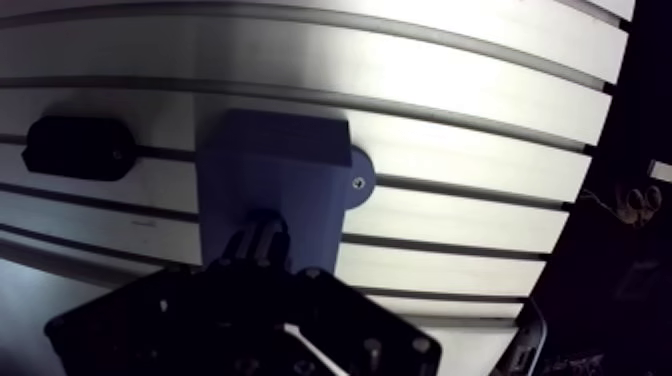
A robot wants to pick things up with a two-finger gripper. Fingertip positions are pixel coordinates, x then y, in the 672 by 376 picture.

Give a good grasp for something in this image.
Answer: [[70, 89], [97, 200]]

